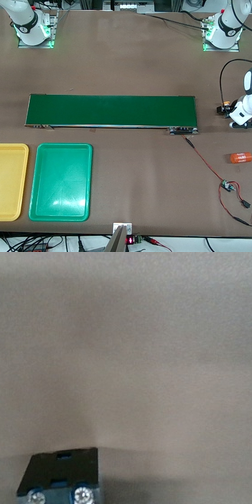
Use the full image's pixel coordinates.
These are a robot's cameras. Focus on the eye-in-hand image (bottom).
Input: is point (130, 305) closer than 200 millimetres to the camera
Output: Yes.
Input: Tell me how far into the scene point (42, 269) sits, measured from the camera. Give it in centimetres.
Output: 12.5 centimetres.
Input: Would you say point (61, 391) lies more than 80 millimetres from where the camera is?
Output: Yes.
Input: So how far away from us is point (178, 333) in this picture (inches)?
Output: 5.4 inches.
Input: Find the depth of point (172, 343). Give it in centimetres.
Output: 13.8 centimetres.
